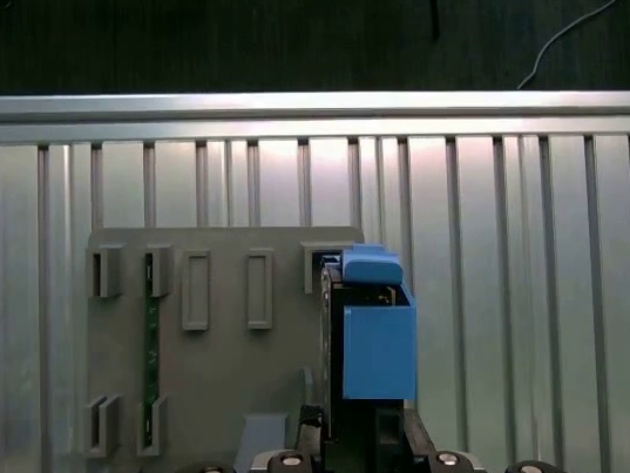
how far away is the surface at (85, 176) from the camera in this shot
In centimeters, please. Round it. 36 centimeters
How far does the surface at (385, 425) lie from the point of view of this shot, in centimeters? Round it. 13 centimeters
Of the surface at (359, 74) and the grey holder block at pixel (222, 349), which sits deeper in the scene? The surface at (359, 74)
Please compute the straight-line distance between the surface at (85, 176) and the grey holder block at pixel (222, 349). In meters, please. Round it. 0.17 meters
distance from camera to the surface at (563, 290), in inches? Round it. 15 inches
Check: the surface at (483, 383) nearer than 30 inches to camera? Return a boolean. True
